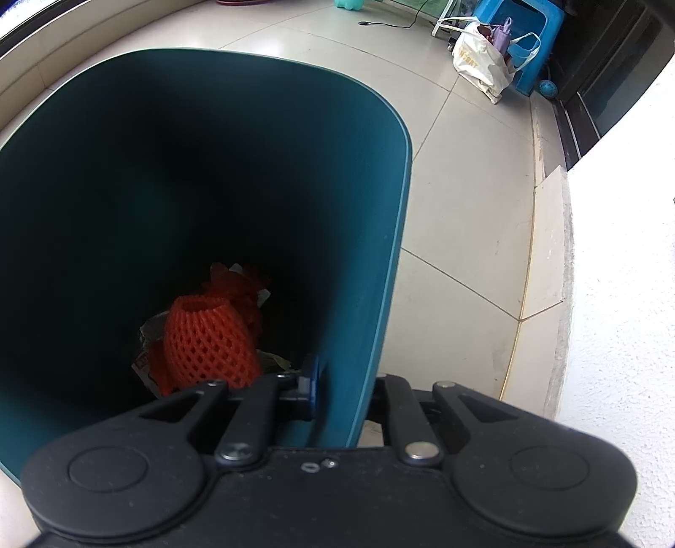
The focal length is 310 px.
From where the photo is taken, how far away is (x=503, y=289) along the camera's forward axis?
457 mm

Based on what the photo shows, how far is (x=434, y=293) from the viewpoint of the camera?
427 mm

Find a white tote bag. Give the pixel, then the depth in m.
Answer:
[481,58], 0.646 m

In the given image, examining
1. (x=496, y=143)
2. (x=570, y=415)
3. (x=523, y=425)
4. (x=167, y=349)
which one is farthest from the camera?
(x=496, y=143)

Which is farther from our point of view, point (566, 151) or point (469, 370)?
point (566, 151)

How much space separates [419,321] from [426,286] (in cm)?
5.5

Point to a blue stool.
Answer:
(550,29)

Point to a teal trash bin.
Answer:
[371, 235]

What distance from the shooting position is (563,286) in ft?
1.190

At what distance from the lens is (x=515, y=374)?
1.248 feet

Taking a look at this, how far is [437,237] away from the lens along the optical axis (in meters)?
0.467

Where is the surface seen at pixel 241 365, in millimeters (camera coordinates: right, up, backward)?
(-64, -51, -203)

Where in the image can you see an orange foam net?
[207, 342]

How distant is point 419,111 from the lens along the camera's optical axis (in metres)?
0.603

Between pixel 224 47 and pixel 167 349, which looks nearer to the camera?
pixel 167 349

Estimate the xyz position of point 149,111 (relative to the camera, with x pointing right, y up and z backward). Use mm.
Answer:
(-125, 121, -156)

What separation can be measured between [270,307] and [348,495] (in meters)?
0.303

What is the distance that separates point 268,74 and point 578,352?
0.417m

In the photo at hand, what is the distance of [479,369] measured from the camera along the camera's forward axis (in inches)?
15.65

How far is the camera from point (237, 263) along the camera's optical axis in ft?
1.009

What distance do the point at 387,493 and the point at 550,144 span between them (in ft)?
3.121
